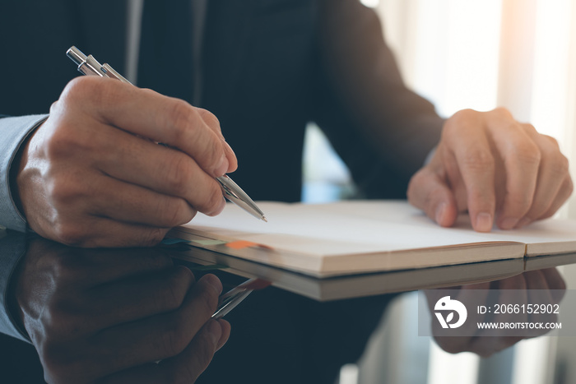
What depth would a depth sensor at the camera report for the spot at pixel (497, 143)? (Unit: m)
Roughly 0.39m.
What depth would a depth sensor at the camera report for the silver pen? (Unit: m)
Roughly 0.31m.
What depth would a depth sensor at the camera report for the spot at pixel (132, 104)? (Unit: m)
Roughly 0.28m.
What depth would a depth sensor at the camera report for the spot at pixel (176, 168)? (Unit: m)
Roughly 0.29m.
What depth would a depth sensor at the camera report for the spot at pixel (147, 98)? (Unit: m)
Roughly 0.28m.
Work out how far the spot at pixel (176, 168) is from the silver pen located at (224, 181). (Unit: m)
Roughly 0.03m.
